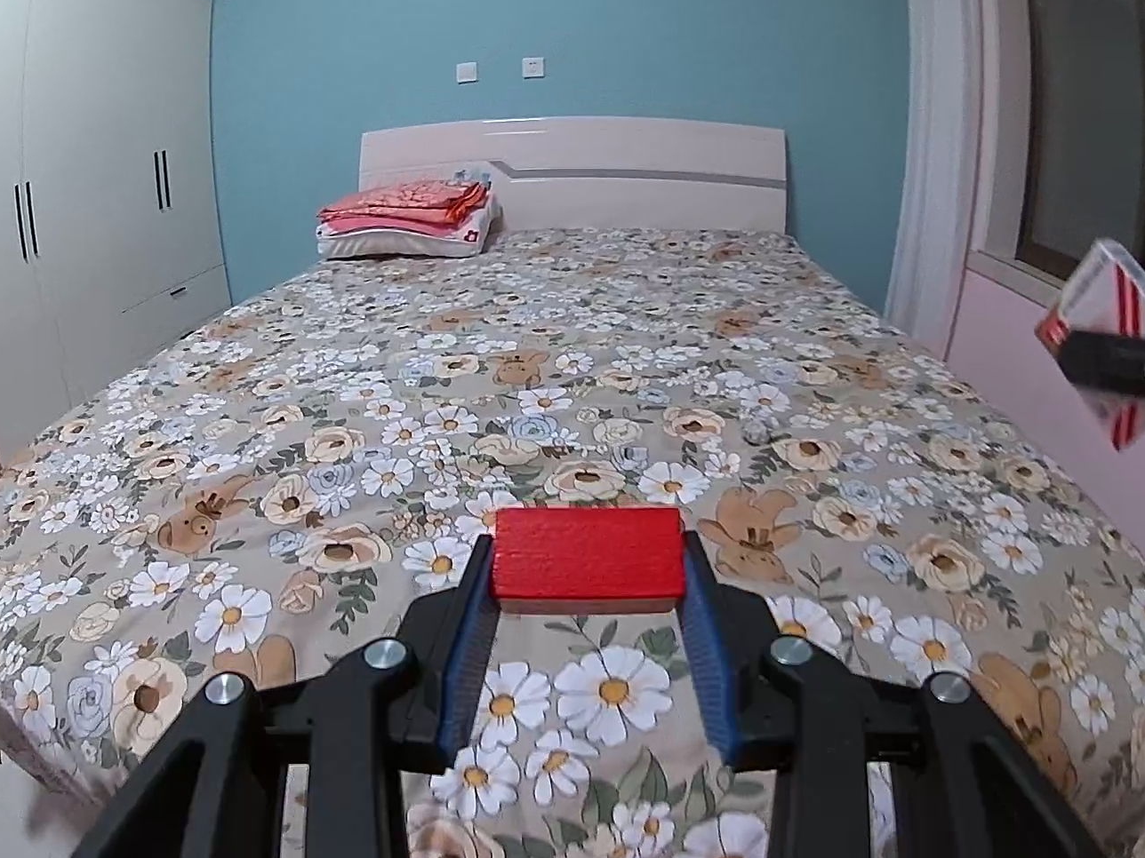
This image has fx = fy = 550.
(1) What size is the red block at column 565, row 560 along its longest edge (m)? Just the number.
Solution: 0.038
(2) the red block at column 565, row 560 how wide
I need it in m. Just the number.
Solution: 0.022
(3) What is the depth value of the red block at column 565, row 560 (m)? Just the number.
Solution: 0.107
